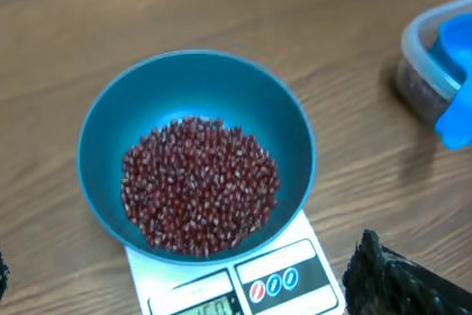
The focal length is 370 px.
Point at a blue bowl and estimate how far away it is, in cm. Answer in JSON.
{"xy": [188, 83], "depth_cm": 32.2}
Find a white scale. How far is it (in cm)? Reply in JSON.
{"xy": [265, 293], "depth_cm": 28.6}
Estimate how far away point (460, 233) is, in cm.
32.2
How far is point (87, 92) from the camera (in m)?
0.412
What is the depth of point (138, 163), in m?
0.312
